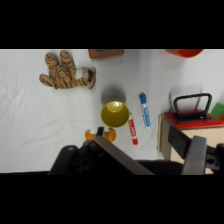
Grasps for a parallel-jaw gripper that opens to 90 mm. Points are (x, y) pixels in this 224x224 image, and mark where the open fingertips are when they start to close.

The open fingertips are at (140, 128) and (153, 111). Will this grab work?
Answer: No

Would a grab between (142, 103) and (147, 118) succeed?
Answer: No

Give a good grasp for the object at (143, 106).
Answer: [[139, 113], [151, 110]]

